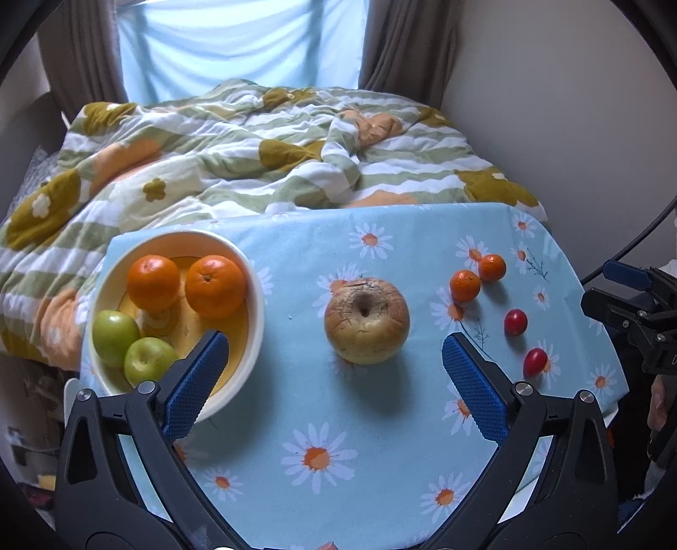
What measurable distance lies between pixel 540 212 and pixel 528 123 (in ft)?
1.462

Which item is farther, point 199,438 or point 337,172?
point 337,172

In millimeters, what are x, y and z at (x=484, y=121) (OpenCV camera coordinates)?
(652, -608, 899)

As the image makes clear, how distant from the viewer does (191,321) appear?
0.733 ft

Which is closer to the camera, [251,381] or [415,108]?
[251,381]

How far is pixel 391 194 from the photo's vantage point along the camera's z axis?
23.77 inches

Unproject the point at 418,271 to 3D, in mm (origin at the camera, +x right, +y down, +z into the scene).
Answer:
(95, 14, 295)

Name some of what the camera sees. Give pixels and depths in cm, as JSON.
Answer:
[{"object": "striped floral duvet", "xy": [254, 152], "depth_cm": 62.2}, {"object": "cream bowl", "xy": [250, 271], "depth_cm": 23.0}, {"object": "large brownish-yellow apple", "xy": [366, 322], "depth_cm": 19.2}, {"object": "light-blue daisy cloth", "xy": [322, 423], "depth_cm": 19.3}]

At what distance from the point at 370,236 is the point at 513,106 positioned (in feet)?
3.118

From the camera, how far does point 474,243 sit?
0.332 meters

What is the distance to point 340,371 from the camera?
0.732 feet

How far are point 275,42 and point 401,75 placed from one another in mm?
689

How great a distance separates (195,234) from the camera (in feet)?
0.816

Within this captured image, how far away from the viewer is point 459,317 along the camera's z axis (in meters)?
0.265

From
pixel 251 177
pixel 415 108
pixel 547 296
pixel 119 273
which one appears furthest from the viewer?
pixel 415 108

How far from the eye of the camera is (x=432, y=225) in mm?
342

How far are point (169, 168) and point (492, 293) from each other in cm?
75.1

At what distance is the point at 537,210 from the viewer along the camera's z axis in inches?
20.73
